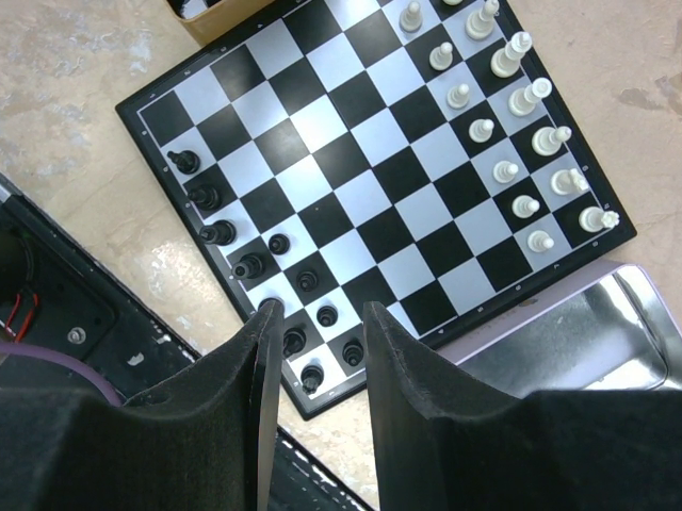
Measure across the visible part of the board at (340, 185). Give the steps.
True size ≈ 28.1 cm
Edge pixels: (208, 262), (543, 68)
Size in pixels = √((543 - 208)² + (262 - 68)²) = 387 px
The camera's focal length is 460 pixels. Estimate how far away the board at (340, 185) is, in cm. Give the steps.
Depth = focal length × true size / size in pixels = 460 × 28.1 / 387 = 33.4 cm
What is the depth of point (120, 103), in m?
0.346
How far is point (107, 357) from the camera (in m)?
0.374
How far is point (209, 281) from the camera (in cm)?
36.9
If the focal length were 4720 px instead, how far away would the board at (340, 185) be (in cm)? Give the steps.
Depth = focal length × true size / size in pixels = 4720 × 28.1 / 387 = 342.7 cm
